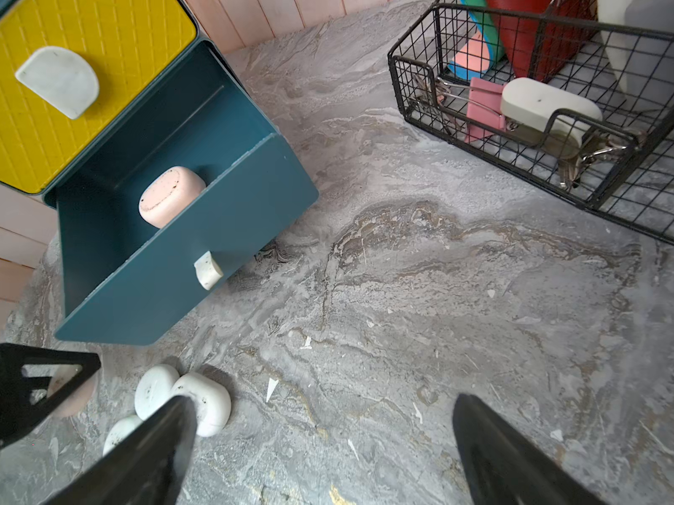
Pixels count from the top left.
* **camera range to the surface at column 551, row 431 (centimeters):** 18
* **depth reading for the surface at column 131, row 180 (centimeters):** 31
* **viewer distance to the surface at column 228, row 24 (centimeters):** 53
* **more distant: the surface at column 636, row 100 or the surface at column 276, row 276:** surface at column 276, row 276
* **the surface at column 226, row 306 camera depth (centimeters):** 31
